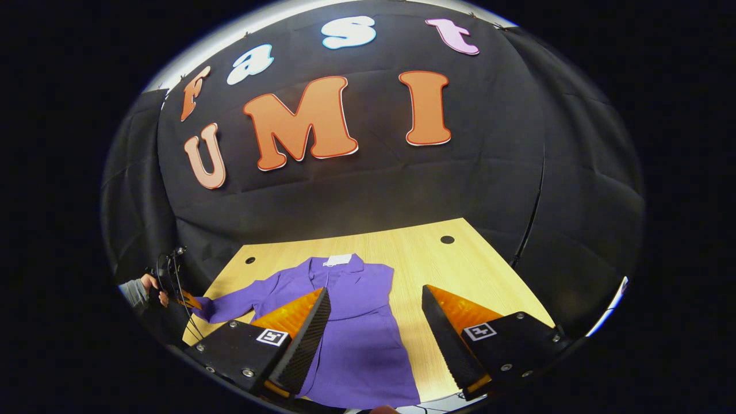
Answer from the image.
### Which is more close to camera, the light wooden table at (460, 270) or the white tag at (338, 260)? Tell me briefly.
That would be the light wooden table.

### Estimate, in the real 3D scene, the distance from the spot at pixel (445, 124) to the light wooden table at (460, 270). Measure in metres. Tell me briefly.
It's about 0.517 m.

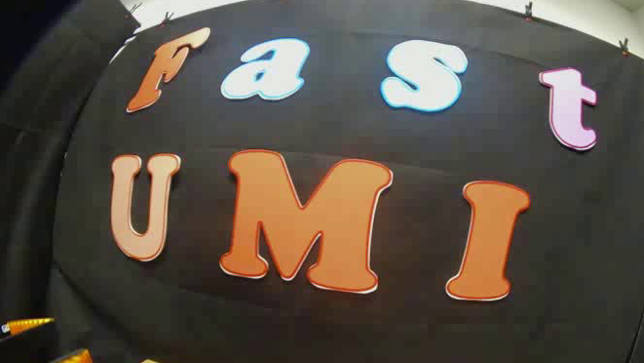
### Estimate, in the real 3D scene, the distance from the spot at pixel (302, 143) to the spot at pixel (390, 255). Measure in metres. Tell me briefly.
It's about 0.316 m.

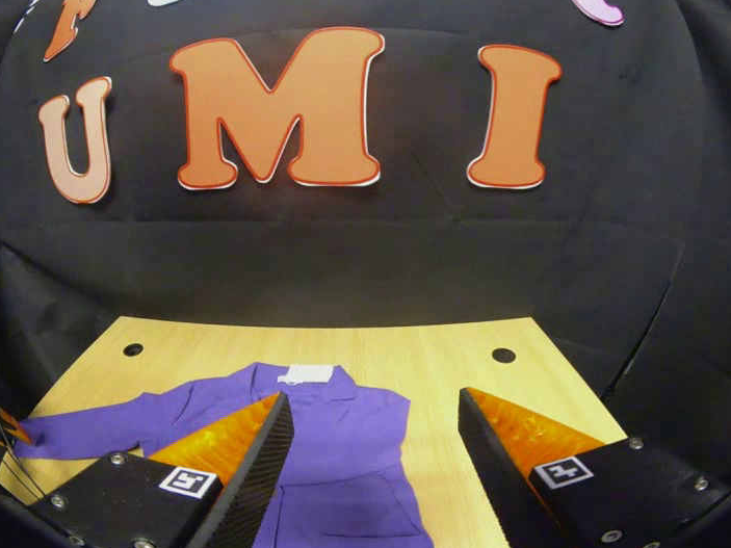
### Estimate, in the real 3D scene, the distance from the purple ribbed garment at (340, 496) to the white label at (306, 374). Measure in metres. Tell me briefly.
It's about 0.283 m.

